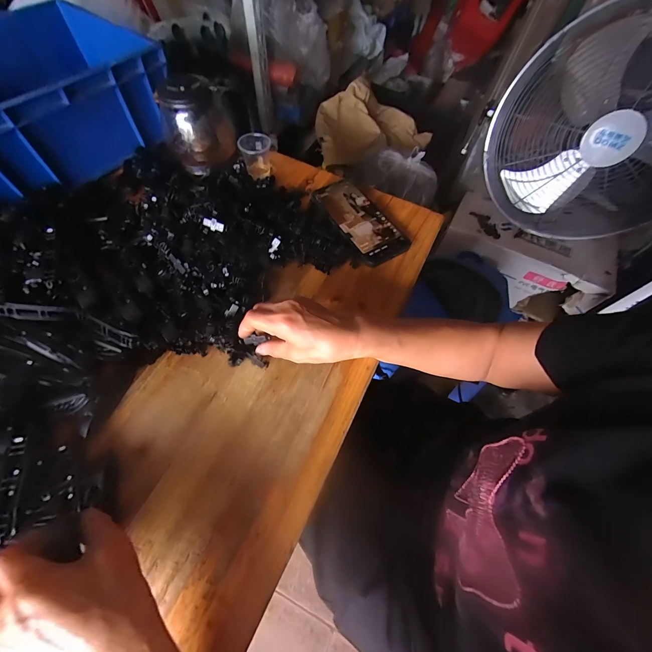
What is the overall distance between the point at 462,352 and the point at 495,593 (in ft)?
0.674

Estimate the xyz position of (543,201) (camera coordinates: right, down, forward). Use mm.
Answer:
(567, -324, 764)

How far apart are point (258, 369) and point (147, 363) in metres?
0.125

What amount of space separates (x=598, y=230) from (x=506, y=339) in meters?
0.687

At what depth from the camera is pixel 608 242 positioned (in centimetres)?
74.1

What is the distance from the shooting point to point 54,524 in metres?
0.210

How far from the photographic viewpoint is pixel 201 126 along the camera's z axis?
1.484ft

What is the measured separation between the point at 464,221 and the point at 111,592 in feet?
3.015

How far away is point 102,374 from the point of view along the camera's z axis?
312mm

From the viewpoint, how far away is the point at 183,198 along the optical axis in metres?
0.410

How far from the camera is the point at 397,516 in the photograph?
12.99 inches

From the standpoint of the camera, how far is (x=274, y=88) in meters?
1.035

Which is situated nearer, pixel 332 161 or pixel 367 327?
pixel 367 327

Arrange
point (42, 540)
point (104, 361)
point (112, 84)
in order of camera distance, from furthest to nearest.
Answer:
1. point (112, 84)
2. point (104, 361)
3. point (42, 540)

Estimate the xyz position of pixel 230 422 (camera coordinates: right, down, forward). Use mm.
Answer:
(-100, 101, 309)

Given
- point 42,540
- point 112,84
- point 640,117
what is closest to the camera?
point 42,540

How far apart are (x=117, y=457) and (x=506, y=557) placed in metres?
0.338

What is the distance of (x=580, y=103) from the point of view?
59.4 centimetres

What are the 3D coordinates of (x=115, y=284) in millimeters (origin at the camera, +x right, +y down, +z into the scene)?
(-248, -49, 346)

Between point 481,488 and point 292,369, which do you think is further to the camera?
point 292,369

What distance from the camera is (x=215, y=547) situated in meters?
0.257

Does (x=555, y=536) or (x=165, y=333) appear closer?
(x=555, y=536)

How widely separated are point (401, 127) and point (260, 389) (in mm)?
1135
